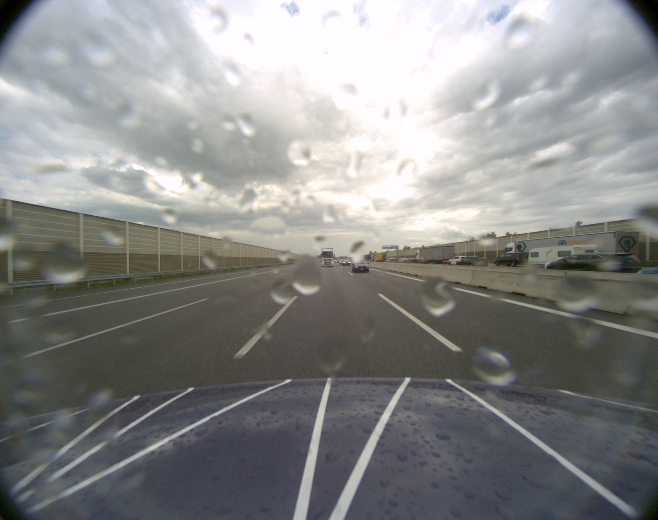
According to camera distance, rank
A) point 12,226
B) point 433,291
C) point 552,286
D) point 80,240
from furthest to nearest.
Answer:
1. point 80,240
2. point 12,226
3. point 433,291
4. point 552,286

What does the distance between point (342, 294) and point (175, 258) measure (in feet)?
87.6

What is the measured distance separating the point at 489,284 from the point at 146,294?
676 inches

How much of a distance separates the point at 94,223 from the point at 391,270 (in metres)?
27.7

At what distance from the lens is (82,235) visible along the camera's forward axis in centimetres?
1794

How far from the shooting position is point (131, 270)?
73.0ft

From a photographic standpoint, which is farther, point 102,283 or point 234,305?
point 102,283

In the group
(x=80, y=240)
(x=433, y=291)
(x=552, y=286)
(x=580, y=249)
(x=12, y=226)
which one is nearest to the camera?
(x=552, y=286)

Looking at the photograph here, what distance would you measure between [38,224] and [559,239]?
178ft

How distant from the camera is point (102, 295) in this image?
1281cm

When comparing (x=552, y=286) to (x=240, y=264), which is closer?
(x=552, y=286)

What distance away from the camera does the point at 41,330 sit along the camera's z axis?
243 inches

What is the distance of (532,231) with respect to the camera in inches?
1696

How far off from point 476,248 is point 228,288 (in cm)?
6295

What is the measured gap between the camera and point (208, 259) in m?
36.2

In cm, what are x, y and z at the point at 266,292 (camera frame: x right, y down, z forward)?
(-333, 155, 1214)

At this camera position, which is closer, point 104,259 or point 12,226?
point 12,226

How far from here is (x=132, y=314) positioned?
25.8 feet

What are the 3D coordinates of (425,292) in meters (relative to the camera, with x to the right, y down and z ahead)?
(4.31, 1.36, 10.51)

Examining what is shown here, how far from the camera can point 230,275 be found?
28.1m

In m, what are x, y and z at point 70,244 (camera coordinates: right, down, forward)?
(-19.37, -1.37, 17.25)

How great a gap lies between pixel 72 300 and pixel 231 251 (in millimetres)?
34793

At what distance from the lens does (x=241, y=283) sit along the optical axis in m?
16.7
